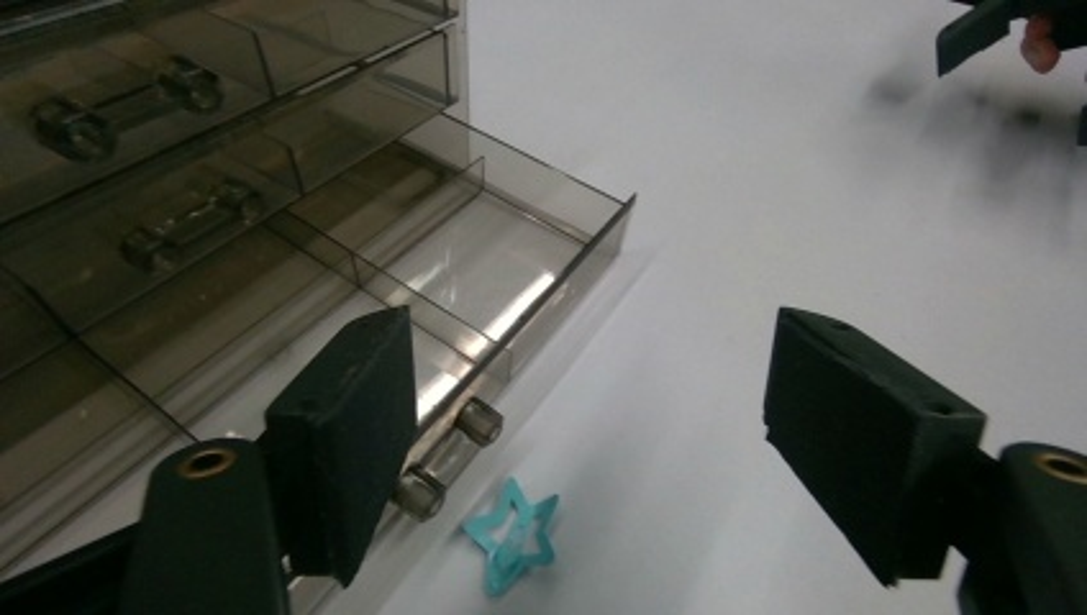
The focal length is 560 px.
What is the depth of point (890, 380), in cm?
7.2
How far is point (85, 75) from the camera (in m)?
0.112
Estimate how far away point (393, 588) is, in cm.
14.1
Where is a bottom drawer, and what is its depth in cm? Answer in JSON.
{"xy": [514, 257], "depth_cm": 21.8}
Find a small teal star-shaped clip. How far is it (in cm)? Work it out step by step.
Location: (514, 536)
Edge pixels: (482, 552), (557, 502)
Size in the image = sqrt((557 - 482)^2 + (552 - 502)^2) = 90 px
True size: about 2.4 cm
Depth = focal length * true size / size in the image = 560 * 2.4 / 90 = 14.9 cm
